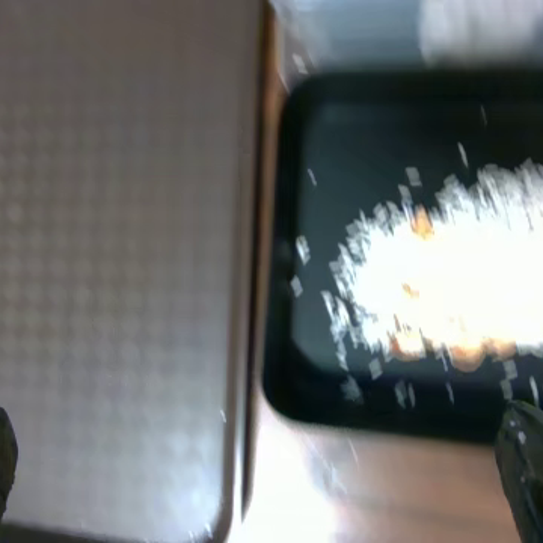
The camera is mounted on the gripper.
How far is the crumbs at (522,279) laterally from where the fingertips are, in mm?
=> right: 148 millimetres
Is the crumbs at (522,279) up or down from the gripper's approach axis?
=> down
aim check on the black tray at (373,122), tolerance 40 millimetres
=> nope
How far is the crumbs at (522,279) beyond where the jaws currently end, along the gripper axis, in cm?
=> 16.6 centimetres
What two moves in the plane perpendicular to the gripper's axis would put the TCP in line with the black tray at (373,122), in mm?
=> right: 73 millimetres, up: 30 millimetres
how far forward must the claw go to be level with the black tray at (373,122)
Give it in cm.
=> 22.3 centimetres
